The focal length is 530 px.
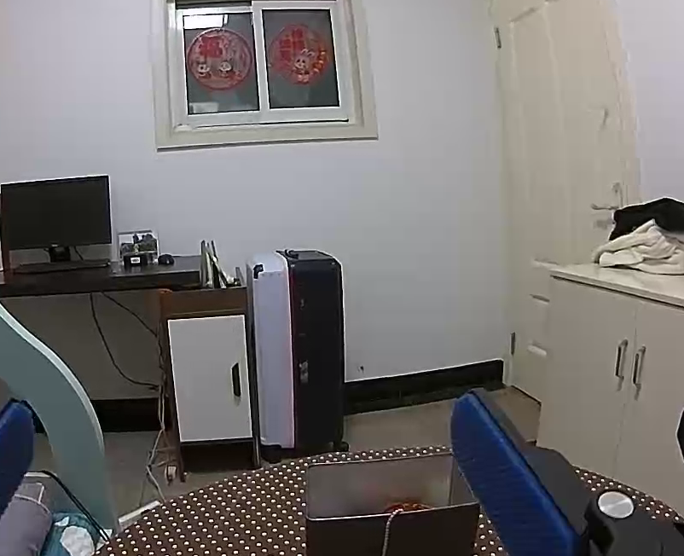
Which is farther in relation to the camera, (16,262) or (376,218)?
(376,218)

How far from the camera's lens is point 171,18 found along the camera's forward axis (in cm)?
213.2

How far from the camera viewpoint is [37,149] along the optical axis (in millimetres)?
1981

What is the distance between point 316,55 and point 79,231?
1.358m

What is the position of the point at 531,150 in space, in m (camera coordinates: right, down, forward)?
(0.881, -0.558, 2.250)

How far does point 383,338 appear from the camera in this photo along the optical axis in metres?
2.499

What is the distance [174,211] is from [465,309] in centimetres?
145.9

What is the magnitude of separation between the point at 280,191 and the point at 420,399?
118.8 cm

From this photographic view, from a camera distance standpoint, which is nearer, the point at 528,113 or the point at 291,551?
the point at 291,551

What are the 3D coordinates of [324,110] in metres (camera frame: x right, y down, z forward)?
(-0.067, -0.779, 2.382)

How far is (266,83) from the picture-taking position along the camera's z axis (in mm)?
2312

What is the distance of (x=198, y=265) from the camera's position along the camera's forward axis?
1.845 metres

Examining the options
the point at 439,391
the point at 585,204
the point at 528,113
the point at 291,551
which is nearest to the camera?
the point at 291,551

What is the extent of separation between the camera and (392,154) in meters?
2.398

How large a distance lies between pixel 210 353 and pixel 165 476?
0.523 meters

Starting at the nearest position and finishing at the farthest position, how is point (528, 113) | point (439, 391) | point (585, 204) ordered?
point (585, 204)
point (528, 113)
point (439, 391)

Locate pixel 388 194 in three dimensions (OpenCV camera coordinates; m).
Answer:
(0.219, -0.384, 2.414)

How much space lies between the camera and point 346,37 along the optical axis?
7.673ft

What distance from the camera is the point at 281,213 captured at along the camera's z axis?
90.82 inches

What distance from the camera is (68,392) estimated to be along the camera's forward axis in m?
0.795

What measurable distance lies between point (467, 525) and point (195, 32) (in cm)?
238.1

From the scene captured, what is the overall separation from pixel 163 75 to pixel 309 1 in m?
0.804

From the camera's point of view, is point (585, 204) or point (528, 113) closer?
point (585, 204)
